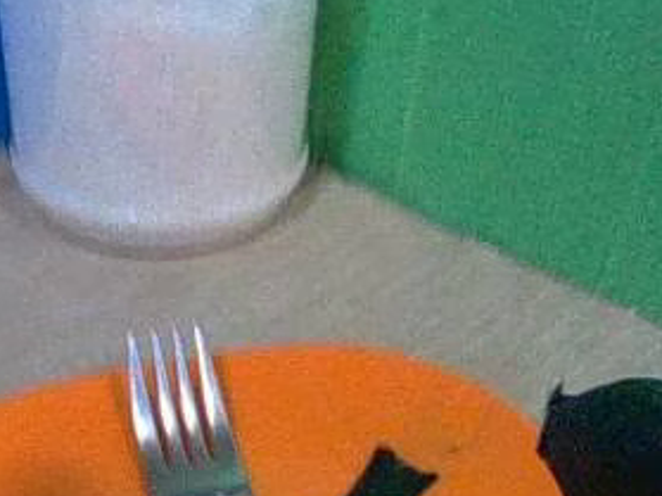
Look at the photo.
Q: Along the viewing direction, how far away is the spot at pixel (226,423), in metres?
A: Its depth is about 0.247m.
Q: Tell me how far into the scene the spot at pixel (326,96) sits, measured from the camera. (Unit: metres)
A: Looks like 0.371m.
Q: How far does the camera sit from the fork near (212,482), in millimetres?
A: I'd estimate 235mm.
